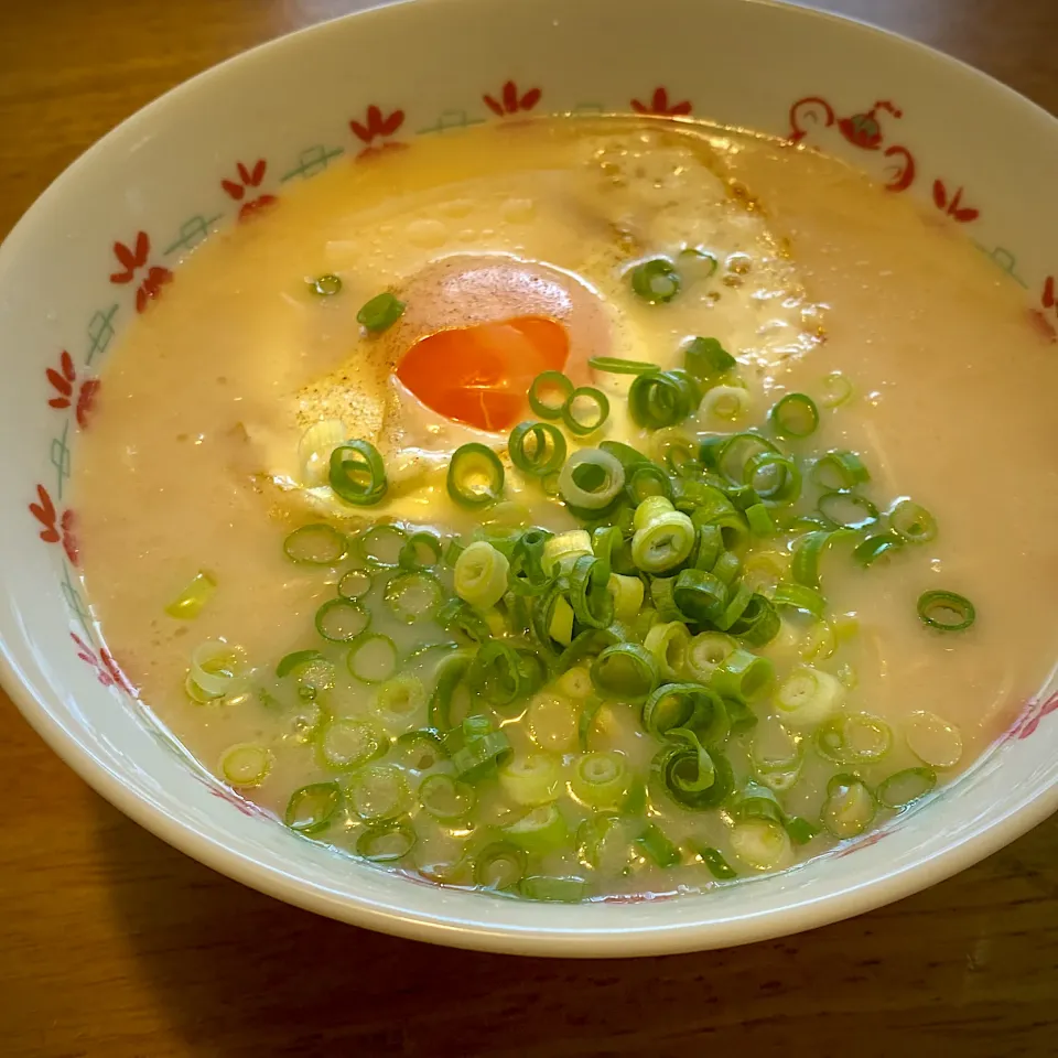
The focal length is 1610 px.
The range from the camera to the sliced scallion ring near (357, 473) is 278 mm.
In camera coordinates, the egg yolk near (483, 369) has a depth of 294 mm.
Given pixel (768, 257) and the chopped green onion near (686, 712), the farther one from the lens is pixel (768, 257).
Measured from the camera, pixel (191, 838) is 217 mm away.
The range from the camera to pixel (236, 132) is 301 mm.
